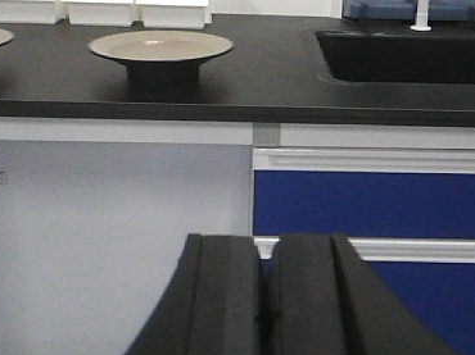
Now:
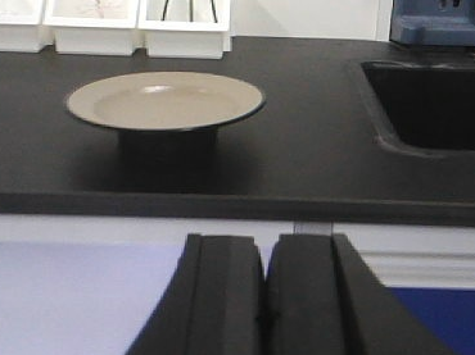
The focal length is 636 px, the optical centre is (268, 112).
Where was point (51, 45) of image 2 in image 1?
[66, 18]
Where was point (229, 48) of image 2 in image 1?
[209, 20]
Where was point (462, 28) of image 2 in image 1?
[399, 5]
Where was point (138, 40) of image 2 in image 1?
[135, 14]
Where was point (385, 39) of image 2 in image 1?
[338, 15]
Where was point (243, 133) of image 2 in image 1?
[219, 73]
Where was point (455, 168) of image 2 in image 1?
[367, 91]
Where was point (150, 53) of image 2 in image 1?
[146, 24]
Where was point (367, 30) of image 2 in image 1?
[324, 8]
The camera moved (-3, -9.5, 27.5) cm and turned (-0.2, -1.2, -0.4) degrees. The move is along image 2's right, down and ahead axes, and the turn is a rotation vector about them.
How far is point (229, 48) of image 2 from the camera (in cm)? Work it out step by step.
Same point in image 1: (209, 20)
Lens distortion: small
Without the rotation = (209, 20) rotated by (0.2, 1.2, 0.4) degrees = (223, 18)
Parallax in y = 18 - 48 = -30 px
Pixels from centre = 18 - 112 = -94 px
Depth = (focal length * move down - pixels from centre * move ahead) / parallax = (636 * (-9.5) - (-94) * 27.5) / (-30) = (-6042 - (-2585)) / (-30) = -3457 / (-30) = 115.2 cm
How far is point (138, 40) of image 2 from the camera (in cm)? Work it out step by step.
Same point in image 1: (135, 14)
Lens distortion: small
Without the rotation = (135, 14) rotated by (0.2, 1.2, 0.4) degrees = (149, 11)
Parallax in y = 11 - 40 = -29 px
Pixels from centre = 11 - 112 = -101 px
Depth = (focal length * move down - pixels from centre * move ahead) / parallax = (636 * (-9.5) - (-101) * 27.5) / (-29) = (-6042 - (-2777.5)) / (-29) = -3264.5 / (-29) = 112.6 cm
